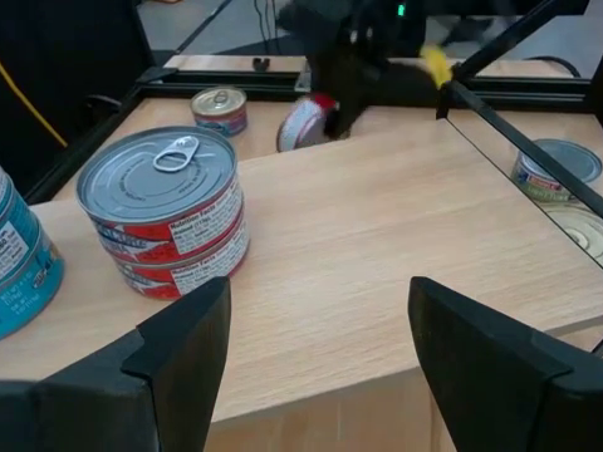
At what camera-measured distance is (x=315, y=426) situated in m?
0.322

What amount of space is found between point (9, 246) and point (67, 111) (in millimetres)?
1888

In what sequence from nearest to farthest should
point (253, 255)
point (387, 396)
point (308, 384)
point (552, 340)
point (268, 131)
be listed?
point (552, 340), point (308, 384), point (253, 255), point (387, 396), point (268, 131)

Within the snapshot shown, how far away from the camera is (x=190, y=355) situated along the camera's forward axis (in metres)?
0.073

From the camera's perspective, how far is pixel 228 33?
125.70 inches

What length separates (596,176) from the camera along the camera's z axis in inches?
18.48

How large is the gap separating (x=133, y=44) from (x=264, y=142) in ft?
4.622

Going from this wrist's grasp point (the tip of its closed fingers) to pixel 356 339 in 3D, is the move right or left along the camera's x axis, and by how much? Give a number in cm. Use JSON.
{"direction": "right", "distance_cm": 2.5}

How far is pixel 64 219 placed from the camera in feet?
0.955

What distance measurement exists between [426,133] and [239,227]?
199 millimetres

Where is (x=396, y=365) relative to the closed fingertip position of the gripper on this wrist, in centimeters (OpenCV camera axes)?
(4.3, 5.0, 9.5)

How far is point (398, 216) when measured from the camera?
279 millimetres

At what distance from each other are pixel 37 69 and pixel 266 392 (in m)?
1.922

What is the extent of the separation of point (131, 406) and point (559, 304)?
239 millimetres

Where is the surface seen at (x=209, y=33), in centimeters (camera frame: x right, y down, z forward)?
(-74.6, -154.9, 322.7)

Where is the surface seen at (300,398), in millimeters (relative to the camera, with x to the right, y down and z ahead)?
(-1, 83, 195)

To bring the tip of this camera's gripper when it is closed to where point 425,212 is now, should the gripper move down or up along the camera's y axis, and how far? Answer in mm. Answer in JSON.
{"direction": "up", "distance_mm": 29}

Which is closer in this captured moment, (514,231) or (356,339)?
(356,339)

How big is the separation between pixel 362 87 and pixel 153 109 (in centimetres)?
44.7

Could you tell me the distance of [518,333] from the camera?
0.243ft

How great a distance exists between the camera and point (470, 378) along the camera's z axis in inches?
3.09

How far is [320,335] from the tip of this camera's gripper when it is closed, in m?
0.114

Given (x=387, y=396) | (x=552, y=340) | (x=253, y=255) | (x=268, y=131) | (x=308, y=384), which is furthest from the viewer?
(x=268, y=131)

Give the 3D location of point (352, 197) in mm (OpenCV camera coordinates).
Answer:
(36, -20, 295)

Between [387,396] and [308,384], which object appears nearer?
[308,384]

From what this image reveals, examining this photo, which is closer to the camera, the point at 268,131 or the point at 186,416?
the point at 186,416

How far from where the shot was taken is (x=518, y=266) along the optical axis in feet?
0.805
